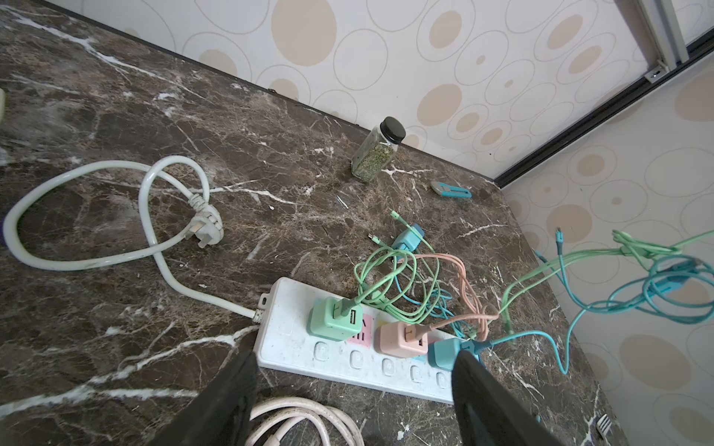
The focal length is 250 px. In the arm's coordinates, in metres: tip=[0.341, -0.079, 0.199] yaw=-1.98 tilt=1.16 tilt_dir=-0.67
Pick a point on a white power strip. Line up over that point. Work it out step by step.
White power strip: pixel (348, 361)
Where the gripper would land: (245, 395)
Offset right in the image ≈ 0.091 m
Offset up in the image ≈ 0.029 m
Image right, in the arm's axes = (cos(yaw), sin(yaw)) = (cos(-1.98), sin(-1.98)) = (-0.398, -0.917)
Image up, in the arm's axes = (-sin(yaw), cos(yaw)) = (0.917, -0.398)
Move = offset right * image right + offset up * image up = 0.091 * (-0.398, -0.917) + 0.029 * (0.917, -0.398) = (-0.010, -0.095) m
Goal = tip + move = (0.341, -0.079) + (-0.010, -0.095) = (0.331, -0.174) m
Distance to move = sqrt((-0.010)^2 + (-0.095)^2) = 0.096 m
Lined up before moving (within 0.02 m)? 0.096 >= 0.02, so no
